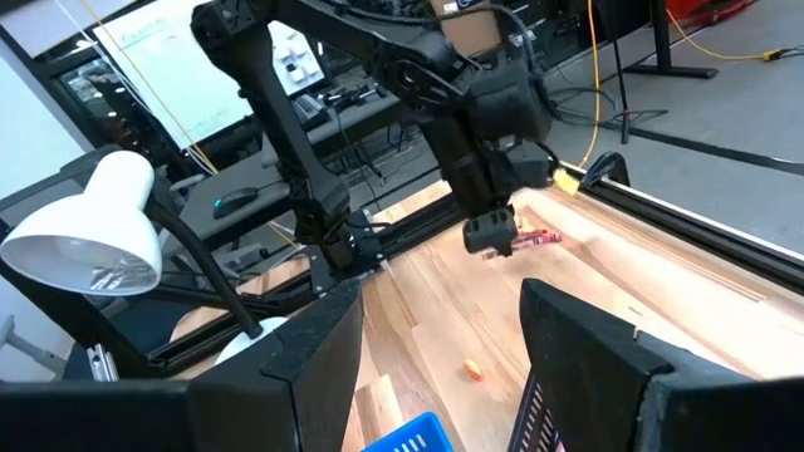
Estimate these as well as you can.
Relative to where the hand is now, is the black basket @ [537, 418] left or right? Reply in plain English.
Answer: Right, no doubt.
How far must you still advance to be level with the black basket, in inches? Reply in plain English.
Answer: Approximately 5.8 inches.
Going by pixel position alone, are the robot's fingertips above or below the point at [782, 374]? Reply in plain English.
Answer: The robot's fingertips appear above the point at [782, 374] in the picture.
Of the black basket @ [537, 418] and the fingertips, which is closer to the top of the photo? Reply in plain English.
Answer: The fingertips are closer to the top edge than the black basket @ [537, 418].
